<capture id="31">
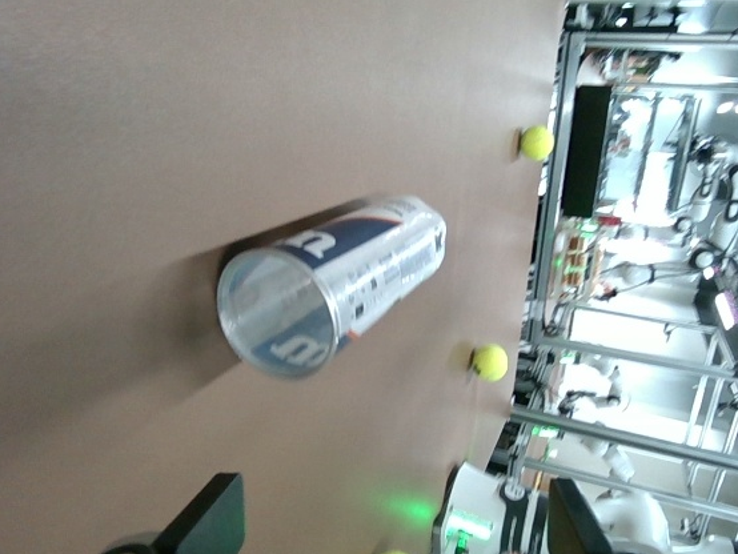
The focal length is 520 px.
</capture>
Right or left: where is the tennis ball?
right
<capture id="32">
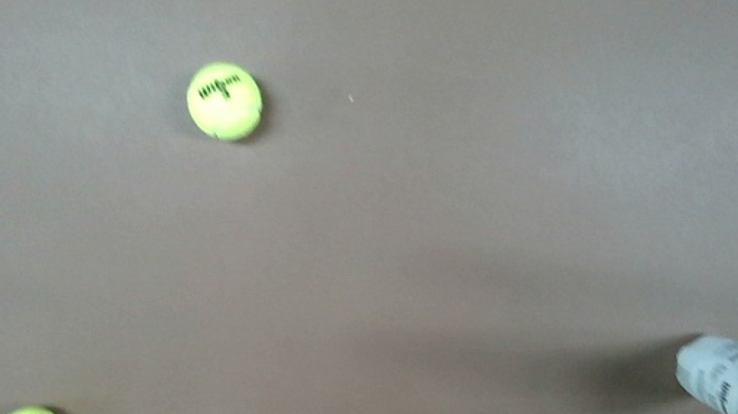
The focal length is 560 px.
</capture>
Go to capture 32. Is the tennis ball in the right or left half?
left
